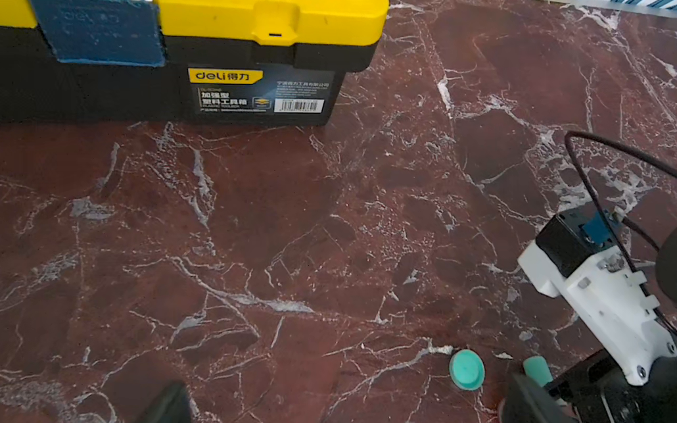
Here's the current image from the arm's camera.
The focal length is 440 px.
**Question:** From where this photo was taken, how far away is the spot at pixel (438, 93) (mm)? Number only.
**Answer:** 464

**Question:** Of the spot at pixel (595, 251) and the spot at pixel (240, 337), which sits deeper in the scene?
**Answer:** spot at pixel (240, 337)

**Question:** Of the spot at pixel (332, 263) and the spot at pixel (520, 196), which has the smaller depth?
**Answer:** spot at pixel (332, 263)

**Question:** From the camera, how far is the spot at pixel (253, 91) (mm)? Number only.
**Answer:** 350

**Question:** What distance is the spot at pixel (10, 40) from the camera at (mm)? Number only.
**Answer:** 256

